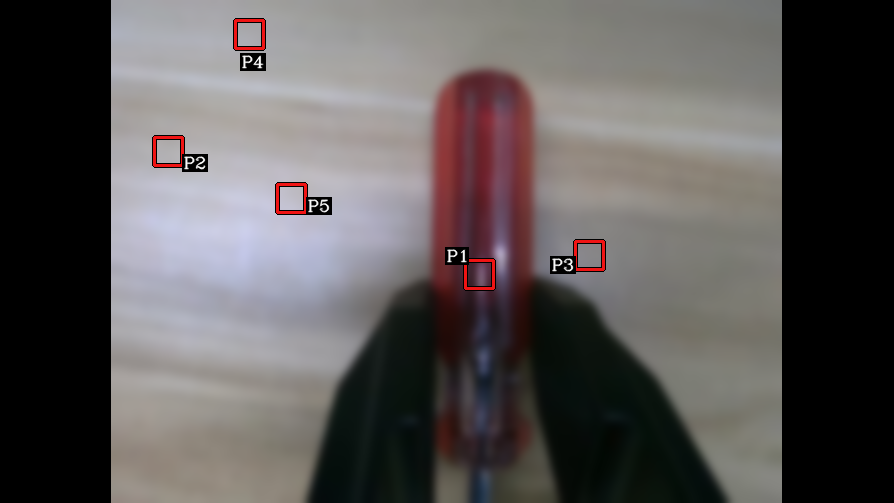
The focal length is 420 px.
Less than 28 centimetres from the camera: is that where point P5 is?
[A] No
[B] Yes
B
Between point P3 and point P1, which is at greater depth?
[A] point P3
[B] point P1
A
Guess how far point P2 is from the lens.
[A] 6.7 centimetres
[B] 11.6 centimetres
B
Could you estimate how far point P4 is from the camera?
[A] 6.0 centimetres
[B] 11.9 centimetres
B
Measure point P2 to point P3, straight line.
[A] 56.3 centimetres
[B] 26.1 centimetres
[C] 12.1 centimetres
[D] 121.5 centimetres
C
